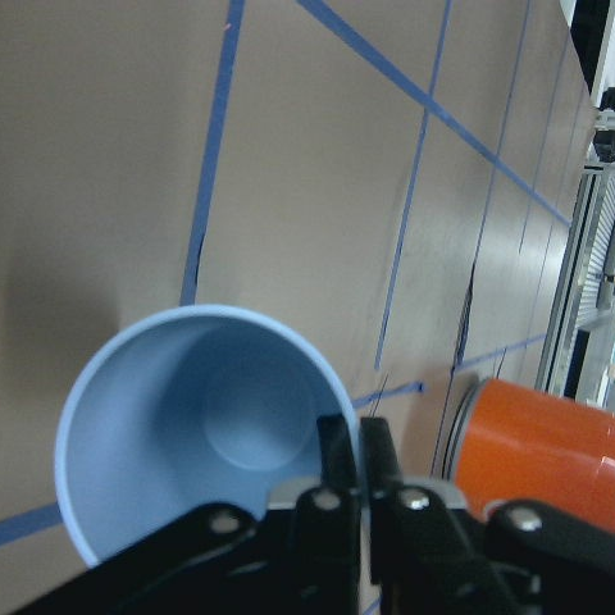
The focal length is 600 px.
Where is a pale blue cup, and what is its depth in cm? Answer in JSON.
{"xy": [194, 410], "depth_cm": 20.9}
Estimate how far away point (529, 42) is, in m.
0.69
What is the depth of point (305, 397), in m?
0.20
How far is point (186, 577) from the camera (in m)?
0.09
